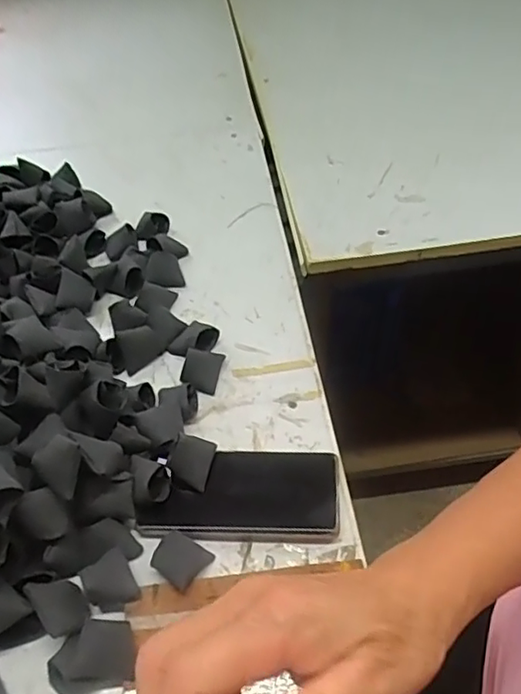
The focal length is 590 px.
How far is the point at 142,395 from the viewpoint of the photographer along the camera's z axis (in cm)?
55.1

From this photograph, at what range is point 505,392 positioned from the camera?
3.469 feet

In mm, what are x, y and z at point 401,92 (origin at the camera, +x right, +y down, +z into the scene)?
(194, -348, 822)

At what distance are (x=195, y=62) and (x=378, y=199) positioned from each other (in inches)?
17.26

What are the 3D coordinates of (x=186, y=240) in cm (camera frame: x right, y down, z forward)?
(-8.6, -12.2, 68.4)

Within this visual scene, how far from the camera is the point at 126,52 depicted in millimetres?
981

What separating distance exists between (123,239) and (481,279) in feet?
1.64

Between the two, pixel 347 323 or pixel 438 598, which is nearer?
pixel 438 598

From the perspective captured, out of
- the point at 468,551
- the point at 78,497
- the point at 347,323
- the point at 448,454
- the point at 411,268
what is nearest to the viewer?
the point at 468,551

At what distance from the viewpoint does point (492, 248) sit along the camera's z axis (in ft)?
2.20

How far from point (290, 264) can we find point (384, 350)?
397 millimetres

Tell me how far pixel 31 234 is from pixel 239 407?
1.057ft

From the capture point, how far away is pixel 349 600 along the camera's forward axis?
0.680 ft

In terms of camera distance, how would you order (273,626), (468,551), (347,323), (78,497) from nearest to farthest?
(273,626) → (468,551) → (78,497) → (347,323)

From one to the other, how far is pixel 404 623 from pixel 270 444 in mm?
309

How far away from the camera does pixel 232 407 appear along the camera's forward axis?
543 mm

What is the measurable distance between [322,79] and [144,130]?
10.34 inches

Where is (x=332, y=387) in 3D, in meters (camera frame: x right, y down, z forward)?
(0.132, 0.075, 1.076)

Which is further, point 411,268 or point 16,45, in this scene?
point 16,45

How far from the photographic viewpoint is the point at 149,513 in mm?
462

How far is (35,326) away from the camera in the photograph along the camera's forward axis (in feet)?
1.76

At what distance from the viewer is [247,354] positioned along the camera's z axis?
0.58m

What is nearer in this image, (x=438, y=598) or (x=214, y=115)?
(x=438, y=598)
